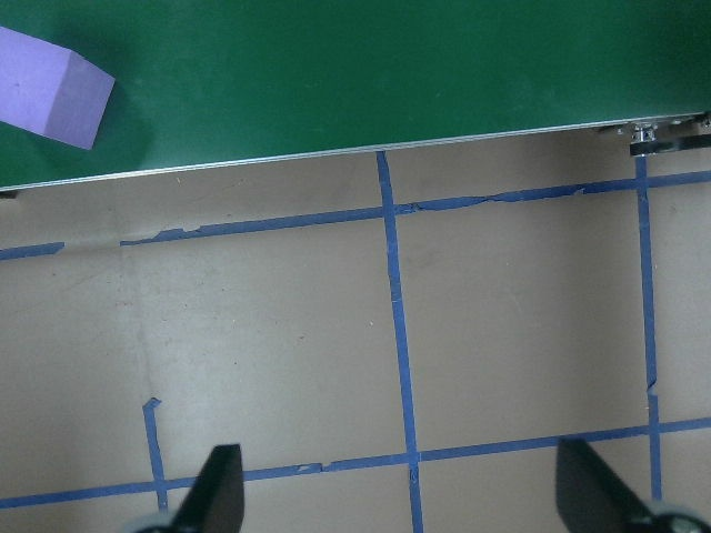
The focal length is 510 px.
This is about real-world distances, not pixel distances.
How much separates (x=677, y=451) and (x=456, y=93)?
16.26 inches

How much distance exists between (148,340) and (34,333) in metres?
0.106

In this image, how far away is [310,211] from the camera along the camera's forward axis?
18.72 inches

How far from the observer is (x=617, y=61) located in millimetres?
395

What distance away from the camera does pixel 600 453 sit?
505 mm

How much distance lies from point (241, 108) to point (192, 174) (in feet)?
0.367

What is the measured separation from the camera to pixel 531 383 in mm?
496

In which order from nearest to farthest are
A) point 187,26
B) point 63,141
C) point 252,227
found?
point 63,141 → point 187,26 → point 252,227

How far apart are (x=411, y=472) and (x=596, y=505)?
0.409 meters

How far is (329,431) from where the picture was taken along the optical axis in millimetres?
496

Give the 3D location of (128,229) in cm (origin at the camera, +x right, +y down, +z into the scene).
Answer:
(-21.4, -3.4, 47.4)

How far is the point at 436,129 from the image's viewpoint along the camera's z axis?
391mm

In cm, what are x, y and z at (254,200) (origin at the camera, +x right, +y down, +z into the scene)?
(-9.7, -6.0, 47.4)

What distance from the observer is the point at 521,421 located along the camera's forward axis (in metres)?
0.500

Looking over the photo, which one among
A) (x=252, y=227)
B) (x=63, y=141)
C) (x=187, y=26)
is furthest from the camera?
(x=252, y=227)

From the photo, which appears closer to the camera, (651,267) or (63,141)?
(63,141)

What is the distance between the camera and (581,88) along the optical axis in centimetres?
39.5

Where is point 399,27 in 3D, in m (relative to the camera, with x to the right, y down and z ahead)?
(0.029, -0.179, 0.385)

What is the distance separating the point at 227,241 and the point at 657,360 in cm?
42.7

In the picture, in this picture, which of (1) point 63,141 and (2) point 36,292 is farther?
(2) point 36,292

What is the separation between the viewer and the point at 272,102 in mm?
386

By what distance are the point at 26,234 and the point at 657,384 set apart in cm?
61.5

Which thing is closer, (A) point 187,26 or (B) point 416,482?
(A) point 187,26
